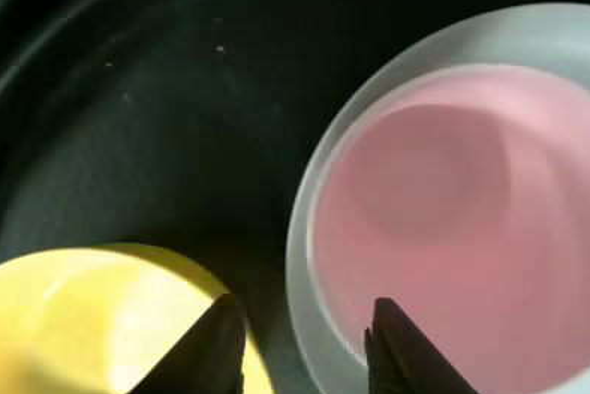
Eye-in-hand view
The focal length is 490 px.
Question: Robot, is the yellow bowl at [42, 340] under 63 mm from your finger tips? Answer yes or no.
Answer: no

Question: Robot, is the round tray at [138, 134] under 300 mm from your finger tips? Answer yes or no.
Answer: yes

